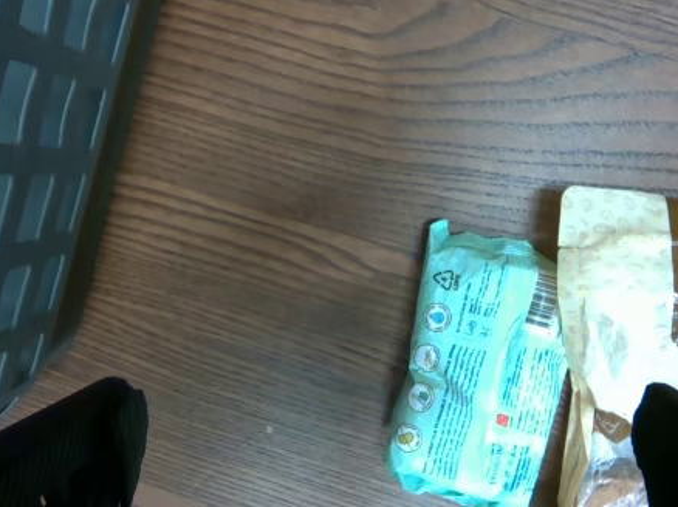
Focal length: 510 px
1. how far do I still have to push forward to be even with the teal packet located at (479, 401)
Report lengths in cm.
9.9 cm.
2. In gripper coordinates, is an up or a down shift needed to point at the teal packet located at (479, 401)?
Down.
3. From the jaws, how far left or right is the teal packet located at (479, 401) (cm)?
4.4 cm to the right.
